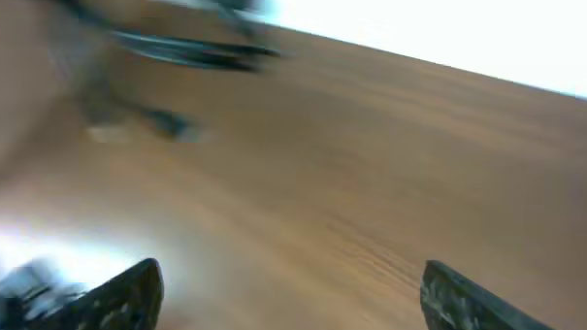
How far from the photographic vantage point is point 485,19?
0.509 metres

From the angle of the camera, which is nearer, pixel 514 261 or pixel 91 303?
pixel 91 303

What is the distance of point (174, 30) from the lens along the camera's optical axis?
881 mm

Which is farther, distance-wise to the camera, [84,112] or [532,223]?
[84,112]

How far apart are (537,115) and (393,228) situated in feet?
1.057

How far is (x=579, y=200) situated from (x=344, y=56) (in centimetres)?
48.3

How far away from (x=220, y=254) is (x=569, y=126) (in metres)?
0.618

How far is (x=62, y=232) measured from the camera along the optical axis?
63.3 cm

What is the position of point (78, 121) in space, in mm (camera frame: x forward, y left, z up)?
(786, 543, 109)

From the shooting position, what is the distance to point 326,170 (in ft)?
1.875

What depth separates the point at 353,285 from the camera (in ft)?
1.544

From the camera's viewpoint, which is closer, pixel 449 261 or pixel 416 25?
pixel 449 261

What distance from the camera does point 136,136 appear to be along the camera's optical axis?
71.7 centimetres

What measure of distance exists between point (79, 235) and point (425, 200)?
0.653 m

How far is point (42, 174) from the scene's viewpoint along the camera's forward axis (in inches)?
28.53

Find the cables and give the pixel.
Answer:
[195,47]

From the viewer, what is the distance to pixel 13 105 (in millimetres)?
817

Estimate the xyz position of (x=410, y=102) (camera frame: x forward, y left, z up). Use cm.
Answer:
(60.1, -22.5, 12.0)
